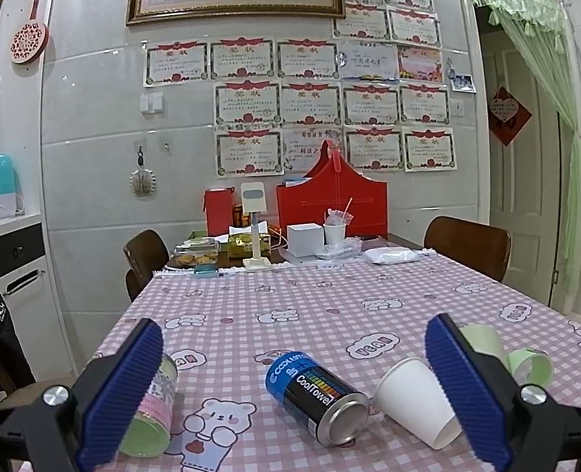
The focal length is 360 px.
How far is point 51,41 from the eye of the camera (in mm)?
1208

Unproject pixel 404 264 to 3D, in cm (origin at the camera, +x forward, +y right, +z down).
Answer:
(94.5, 31.0, 7.8)

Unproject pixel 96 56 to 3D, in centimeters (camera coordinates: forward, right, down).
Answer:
(126.3, -85.4, -78.0)

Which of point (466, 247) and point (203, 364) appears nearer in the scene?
point (203, 364)

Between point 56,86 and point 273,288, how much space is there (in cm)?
135.3

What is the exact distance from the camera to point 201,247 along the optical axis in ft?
3.487

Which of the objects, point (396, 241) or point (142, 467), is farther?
point (396, 241)

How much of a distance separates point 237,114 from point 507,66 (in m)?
1.954

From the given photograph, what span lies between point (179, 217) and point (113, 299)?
49.4 cm

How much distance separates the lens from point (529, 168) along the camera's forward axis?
2029 millimetres

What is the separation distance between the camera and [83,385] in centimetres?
7.5

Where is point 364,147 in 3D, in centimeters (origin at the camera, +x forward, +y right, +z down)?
(149.6, 32.0, -37.8)

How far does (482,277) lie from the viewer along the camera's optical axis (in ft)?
2.552

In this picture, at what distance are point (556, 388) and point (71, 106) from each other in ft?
5.848

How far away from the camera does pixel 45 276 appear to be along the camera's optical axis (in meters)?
1.327

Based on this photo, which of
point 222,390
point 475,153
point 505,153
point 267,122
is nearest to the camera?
point 222,390

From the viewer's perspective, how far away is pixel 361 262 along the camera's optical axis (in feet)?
3.261

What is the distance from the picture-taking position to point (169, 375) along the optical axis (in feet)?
1.233

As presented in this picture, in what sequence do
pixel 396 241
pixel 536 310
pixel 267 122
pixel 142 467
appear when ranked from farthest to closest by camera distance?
pixel 267 122, pixel 396 241, pixel 536 310, pixel 142 467

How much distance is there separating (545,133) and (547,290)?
1076 millimetres

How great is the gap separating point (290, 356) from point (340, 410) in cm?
10.0

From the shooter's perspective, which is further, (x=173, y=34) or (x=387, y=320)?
(x=173, y=34)

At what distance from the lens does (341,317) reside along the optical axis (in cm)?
64.0
